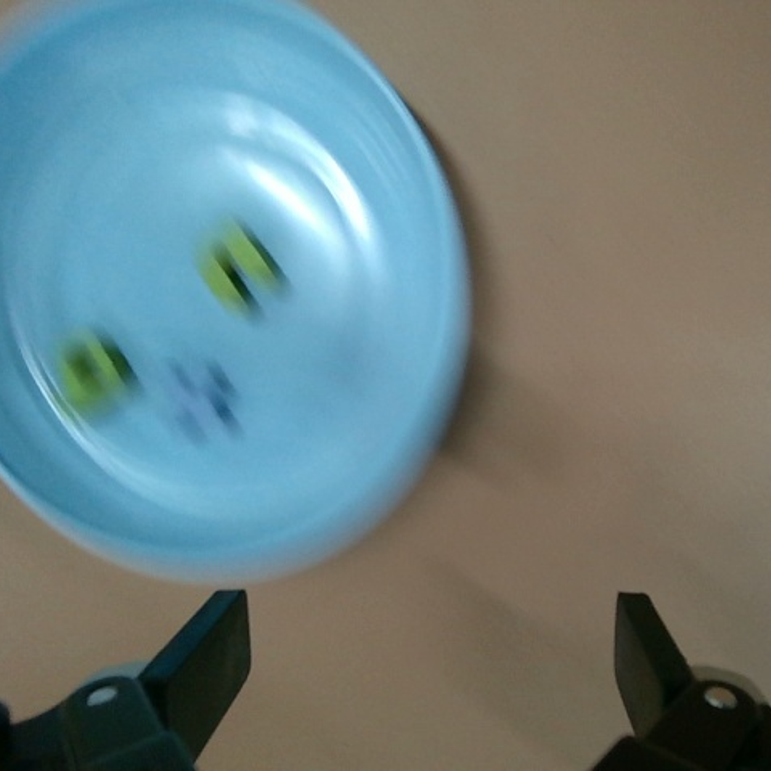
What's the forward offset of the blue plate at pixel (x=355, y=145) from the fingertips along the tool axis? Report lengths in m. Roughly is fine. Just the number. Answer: 0.06
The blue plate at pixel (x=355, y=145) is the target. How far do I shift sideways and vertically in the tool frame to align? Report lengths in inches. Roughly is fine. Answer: 1 left, then 6 up
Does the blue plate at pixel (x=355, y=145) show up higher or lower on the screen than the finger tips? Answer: higher
